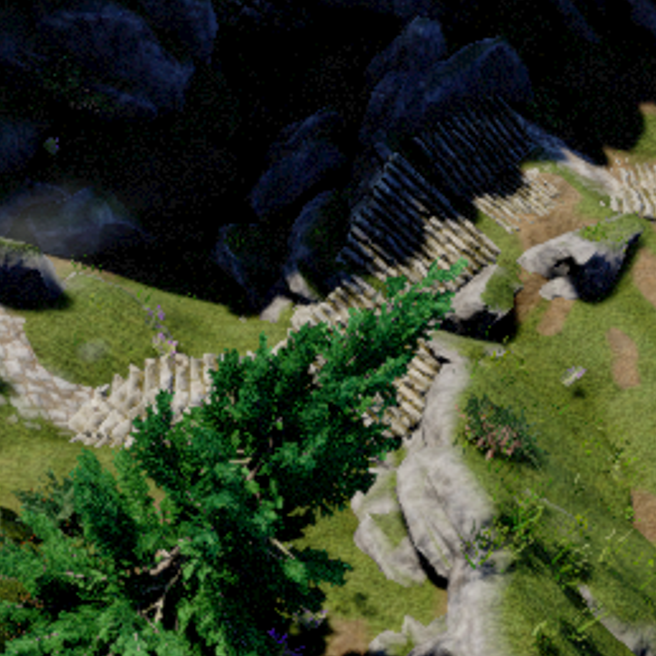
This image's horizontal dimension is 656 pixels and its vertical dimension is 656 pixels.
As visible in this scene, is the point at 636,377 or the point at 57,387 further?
the point at 636,377

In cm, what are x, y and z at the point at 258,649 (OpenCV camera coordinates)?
(-82, 375, 891)

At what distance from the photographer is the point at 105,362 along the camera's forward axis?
18587 mm

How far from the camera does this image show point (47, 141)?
945 inches

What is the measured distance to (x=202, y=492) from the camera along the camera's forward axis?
8.80m

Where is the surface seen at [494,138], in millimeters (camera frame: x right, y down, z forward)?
(5195, -5469, 27054)

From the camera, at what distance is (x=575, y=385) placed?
2100 cm

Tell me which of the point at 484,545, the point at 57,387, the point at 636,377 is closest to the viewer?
the point at 484,545

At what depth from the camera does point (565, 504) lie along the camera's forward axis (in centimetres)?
1605

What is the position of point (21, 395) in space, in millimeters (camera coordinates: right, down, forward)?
(-6103, 1485, 16543)

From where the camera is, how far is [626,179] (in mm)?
28729

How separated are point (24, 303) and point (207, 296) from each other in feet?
19.6

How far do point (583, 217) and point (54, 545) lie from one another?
19057mm

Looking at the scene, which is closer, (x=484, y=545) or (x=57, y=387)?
(x=484, y=545)

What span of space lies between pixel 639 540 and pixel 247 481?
37.1ft

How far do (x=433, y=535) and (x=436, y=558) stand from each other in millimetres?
452

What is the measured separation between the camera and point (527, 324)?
877 inches

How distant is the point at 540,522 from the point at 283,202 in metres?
15.1

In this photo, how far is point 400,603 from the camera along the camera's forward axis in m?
13.6

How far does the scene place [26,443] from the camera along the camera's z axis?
15.6 meters

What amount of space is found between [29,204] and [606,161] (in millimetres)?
18584

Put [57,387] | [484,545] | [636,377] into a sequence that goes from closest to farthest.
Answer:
[484,545]
[57,387]
[636,377]
